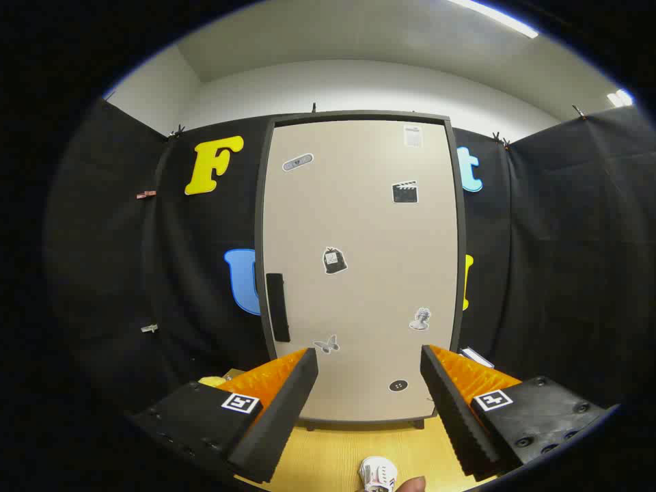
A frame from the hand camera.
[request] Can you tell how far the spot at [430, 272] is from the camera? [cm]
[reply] 35.6 centimetres.
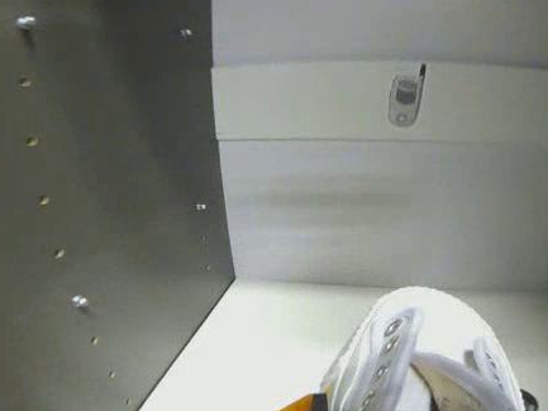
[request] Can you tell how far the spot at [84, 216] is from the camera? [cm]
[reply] 21.4 centimetres.
